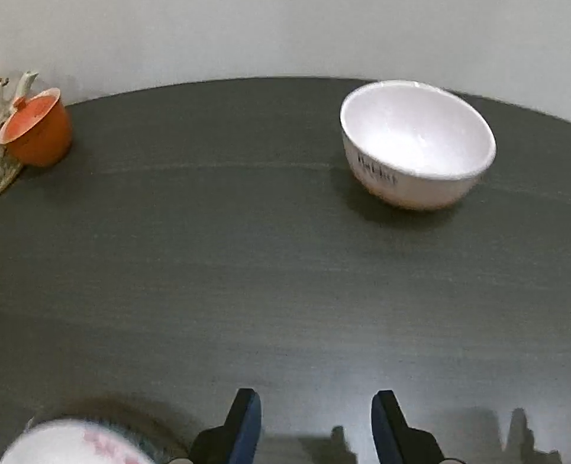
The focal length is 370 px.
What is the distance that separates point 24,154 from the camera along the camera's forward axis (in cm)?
32.2

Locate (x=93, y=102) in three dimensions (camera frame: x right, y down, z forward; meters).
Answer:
(-0.261, -0.188, 0.428)

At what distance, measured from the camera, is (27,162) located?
0.337m

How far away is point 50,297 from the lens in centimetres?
25.7

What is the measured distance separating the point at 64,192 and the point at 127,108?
134mm

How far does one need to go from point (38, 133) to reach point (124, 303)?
0.227 m

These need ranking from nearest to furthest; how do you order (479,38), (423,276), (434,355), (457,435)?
1. (457,435)
2. (434,355)
3. (423,276)
4. (479,38)

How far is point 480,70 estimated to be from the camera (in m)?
0.335

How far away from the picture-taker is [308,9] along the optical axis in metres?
0.325

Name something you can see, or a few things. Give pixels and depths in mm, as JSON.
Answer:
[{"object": "white bowl", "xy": [417, 142], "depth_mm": 281}, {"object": "dark table", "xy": [262, 278], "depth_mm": 244}, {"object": "flowered bowl", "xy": [43, 461], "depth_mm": 155}, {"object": "orange cup", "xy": [40, 127], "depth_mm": 309}]

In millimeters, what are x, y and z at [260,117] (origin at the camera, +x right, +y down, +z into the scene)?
(-26, -114, 347)

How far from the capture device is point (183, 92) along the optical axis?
0.396 meters

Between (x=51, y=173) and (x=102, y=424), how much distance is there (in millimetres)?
309

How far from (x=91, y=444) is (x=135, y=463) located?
0.033m

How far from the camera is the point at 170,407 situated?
199mm

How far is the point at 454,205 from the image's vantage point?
265 mm

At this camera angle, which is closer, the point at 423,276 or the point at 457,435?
the point at 457,435

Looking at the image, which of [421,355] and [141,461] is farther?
[421,355]
